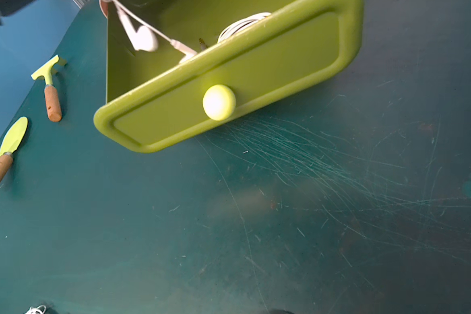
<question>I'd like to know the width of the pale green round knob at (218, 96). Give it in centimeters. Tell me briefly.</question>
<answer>The real-world width of the pale green round knob at (218, 96) is close to 2cm.</answer>
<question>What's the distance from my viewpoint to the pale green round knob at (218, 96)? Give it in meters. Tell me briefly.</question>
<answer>The distance from the camera to the pale green round knob at (218, 96) is 0.19m.</answer>
